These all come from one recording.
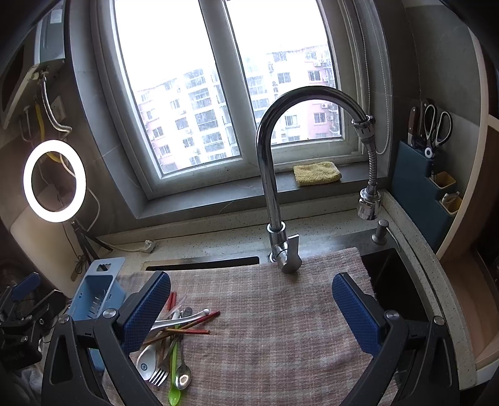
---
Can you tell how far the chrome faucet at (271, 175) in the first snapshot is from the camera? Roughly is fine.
297 mm
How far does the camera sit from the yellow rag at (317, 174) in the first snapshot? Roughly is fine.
496 mm
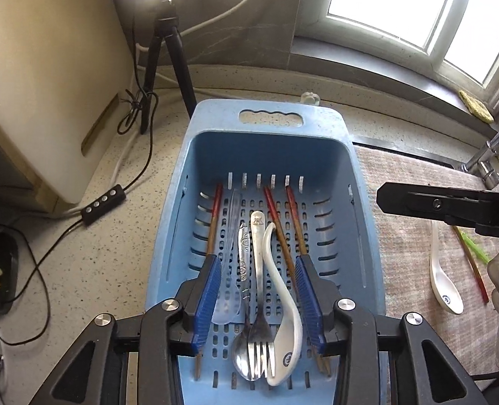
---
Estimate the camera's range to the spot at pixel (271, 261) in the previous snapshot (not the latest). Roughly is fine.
426 mm
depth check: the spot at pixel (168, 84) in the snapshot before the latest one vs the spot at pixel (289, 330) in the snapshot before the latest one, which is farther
the spot at pixel (168, 84) in the snapshot before the latest one
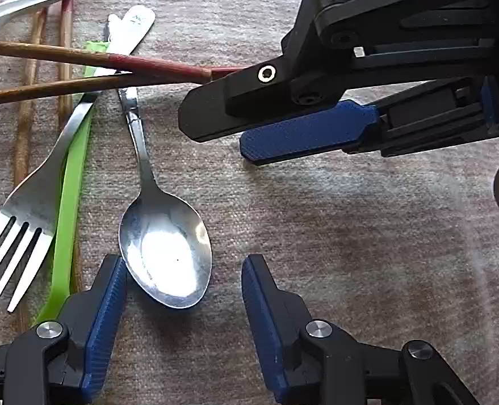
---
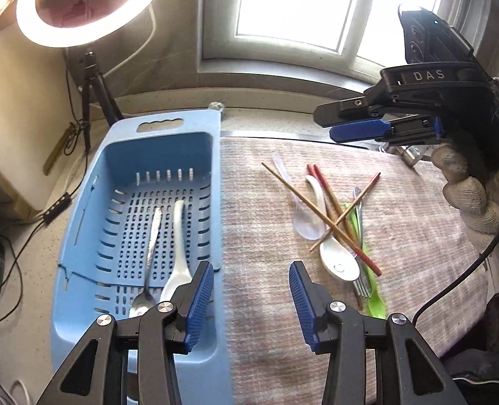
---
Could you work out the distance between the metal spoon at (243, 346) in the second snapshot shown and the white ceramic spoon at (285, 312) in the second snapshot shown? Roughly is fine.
52 mm
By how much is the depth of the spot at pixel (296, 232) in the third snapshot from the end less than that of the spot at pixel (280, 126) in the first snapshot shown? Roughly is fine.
305 mm
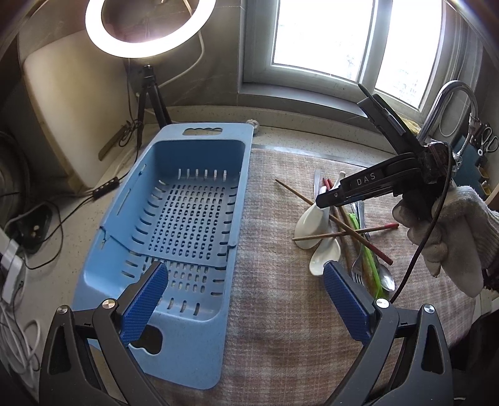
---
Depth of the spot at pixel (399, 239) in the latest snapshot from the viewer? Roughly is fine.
249 mm
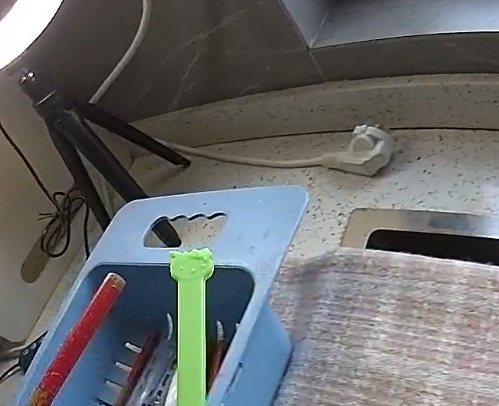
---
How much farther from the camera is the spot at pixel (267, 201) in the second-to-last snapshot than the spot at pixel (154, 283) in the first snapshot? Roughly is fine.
195 mm
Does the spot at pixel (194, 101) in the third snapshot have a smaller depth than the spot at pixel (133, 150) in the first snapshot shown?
yes
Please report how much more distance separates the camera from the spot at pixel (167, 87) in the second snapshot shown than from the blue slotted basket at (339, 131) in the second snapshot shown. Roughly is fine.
159 mm
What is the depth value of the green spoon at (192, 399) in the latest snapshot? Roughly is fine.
111 mm
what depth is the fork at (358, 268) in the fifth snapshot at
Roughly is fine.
223 mm
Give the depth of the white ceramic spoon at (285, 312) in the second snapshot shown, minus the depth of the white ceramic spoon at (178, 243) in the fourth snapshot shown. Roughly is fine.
-44 mm
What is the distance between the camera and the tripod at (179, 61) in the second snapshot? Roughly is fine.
246 mm
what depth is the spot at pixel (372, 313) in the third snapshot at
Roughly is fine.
147 mm
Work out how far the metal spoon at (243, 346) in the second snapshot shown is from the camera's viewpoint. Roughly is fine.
188 mm
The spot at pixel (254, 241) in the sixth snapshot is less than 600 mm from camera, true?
yes
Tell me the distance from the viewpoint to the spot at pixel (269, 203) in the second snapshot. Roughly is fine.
271 mm
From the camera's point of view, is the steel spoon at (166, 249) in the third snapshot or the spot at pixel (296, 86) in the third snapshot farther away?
the steel spoon at (166, 249) in the third snapshot
